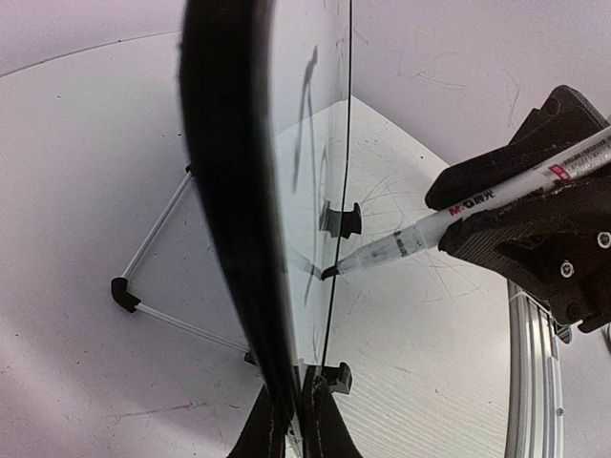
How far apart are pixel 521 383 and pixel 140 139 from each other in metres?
0.50

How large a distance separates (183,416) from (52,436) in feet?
0.27

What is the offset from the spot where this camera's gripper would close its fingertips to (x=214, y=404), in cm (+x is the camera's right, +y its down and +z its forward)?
(-5.1, 6.0, 8.1)

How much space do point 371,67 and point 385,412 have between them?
0.62 meters

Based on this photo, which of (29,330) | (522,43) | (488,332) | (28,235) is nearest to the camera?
(29,330)

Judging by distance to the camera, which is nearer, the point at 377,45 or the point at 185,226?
the point at 185,226

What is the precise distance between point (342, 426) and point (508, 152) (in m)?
0.09

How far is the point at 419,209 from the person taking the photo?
434 mm

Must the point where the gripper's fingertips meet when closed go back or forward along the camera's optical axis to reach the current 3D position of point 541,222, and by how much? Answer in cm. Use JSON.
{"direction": "back", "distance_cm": 1.9}

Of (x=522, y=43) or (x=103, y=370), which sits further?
(x=522, y=43)

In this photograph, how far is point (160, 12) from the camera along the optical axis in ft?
1.54

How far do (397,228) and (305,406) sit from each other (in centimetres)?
32.8

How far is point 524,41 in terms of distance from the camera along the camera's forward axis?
0.44m

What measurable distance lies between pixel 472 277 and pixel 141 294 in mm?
385

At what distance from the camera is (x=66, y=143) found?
0.821 feet

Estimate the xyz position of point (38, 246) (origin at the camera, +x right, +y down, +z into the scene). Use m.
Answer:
(-0.186, 0.017, 0.183)

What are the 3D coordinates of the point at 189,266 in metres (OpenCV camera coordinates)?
(-0.080, 0.032, 0.232)

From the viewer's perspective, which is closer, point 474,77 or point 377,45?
point 474,77

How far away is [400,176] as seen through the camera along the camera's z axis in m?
0.47

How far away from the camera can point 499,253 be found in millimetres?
91

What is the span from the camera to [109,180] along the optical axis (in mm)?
247

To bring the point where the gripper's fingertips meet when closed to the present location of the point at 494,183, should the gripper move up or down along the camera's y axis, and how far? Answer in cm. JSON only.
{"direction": "up", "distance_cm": 6.3}

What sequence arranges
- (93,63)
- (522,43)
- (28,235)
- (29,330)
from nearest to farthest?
1. (29,330)
2. (28,235)
3. (93,63)
4. (522,43)

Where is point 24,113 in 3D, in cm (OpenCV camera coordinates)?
(-29.0, -11.7, 24.7)

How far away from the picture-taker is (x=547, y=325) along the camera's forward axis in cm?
37.3

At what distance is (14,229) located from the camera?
179 mm

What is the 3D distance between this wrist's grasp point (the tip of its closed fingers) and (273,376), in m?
0.04
